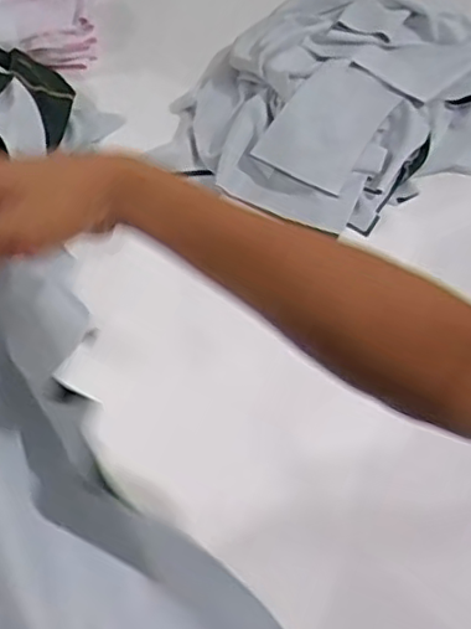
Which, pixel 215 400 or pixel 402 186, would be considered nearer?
pixel 215 400

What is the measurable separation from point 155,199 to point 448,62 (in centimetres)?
69.8

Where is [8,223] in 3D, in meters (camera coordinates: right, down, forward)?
(-0.135, -0.054, 0.430)

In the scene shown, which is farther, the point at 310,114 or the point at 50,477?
the point at 310,114

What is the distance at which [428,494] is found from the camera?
723mm

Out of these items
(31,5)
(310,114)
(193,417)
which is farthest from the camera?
(31,5)

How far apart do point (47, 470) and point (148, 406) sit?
13.80 inches

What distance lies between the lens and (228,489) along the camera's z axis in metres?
0.721

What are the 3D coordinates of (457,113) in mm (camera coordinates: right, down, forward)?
(294, -266, 970)

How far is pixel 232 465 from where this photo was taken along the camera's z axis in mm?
739

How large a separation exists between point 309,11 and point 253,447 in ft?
2.114

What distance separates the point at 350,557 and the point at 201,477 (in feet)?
0.518

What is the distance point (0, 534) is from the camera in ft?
1.318

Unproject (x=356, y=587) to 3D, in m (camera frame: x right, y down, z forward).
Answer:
(0.107, 0.241, 0.675)

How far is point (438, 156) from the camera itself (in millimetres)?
942

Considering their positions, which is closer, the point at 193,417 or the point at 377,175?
the point at 193,417

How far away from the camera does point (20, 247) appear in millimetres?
432

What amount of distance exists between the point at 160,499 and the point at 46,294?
0.336m

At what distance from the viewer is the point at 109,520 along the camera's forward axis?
43.1 cm

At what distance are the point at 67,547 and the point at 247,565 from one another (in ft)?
0.960

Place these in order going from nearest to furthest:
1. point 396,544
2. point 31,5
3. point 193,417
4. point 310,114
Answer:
point 396,544, point 193,417, point 310,114, point 31,5

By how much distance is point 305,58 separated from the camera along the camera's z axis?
0.927 metres

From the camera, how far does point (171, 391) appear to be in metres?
0.781
